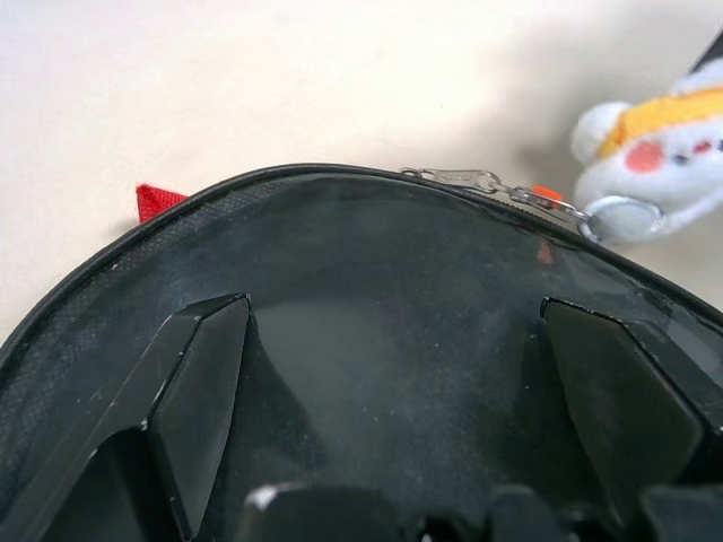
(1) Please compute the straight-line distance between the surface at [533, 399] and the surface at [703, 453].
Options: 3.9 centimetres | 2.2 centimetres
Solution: 3.9 centimetres
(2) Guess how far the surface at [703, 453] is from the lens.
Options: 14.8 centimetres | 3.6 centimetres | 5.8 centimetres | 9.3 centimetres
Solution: 5.8 centimetres
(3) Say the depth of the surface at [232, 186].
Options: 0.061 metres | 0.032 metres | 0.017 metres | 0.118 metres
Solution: 0.118 metres
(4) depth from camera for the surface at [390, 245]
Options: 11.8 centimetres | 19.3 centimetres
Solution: 11.8 centimetres
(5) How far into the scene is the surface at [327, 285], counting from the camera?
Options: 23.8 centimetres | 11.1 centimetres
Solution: 11.1 centimetres
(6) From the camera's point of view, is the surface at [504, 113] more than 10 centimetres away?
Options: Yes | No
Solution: Yes
